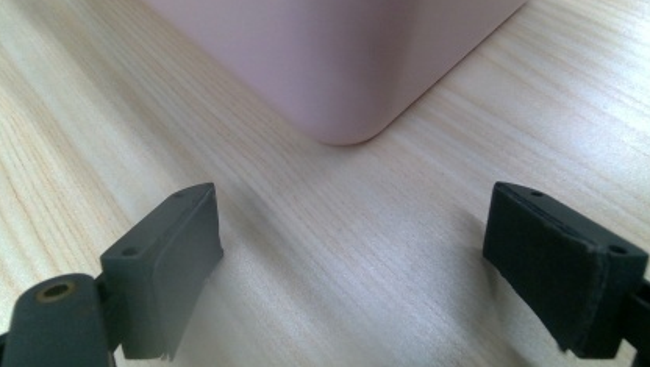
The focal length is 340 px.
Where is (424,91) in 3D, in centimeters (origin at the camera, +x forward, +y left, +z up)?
(15.5, -4.5, 4.2)

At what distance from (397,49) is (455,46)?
0.05m

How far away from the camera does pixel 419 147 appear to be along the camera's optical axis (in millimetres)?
153

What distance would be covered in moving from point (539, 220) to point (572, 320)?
2.1 centimetres

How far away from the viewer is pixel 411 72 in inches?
4.98

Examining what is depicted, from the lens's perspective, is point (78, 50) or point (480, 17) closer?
point (480, 17)

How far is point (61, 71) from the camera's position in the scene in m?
0.19

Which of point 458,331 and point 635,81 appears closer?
point 458,331

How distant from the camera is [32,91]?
0.593 feet

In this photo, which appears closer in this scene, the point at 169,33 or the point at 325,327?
the point at 325,327

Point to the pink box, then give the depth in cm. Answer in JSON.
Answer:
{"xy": [336, 60], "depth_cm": 10.7}

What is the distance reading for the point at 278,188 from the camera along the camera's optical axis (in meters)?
0.15

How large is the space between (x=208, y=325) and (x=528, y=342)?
112 millimetres

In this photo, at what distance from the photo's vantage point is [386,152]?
15.2cm

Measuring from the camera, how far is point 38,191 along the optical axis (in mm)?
153

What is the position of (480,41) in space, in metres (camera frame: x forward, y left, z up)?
(0.168, -0.078, 0.071)

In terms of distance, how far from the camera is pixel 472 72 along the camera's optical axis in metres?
0.17
